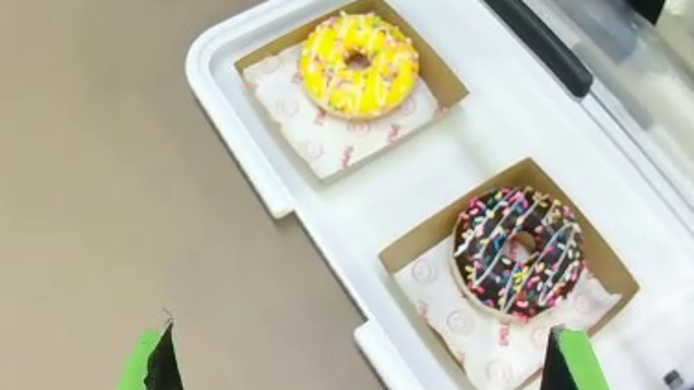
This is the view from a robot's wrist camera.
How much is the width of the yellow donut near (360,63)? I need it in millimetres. approximately 93 millimetres
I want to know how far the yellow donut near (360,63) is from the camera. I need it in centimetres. approximately 52.9 centimetres
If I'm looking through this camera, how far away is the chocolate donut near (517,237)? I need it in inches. approximately 17.7 inches
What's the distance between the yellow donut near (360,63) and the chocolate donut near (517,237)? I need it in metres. approximately 0.186 metres
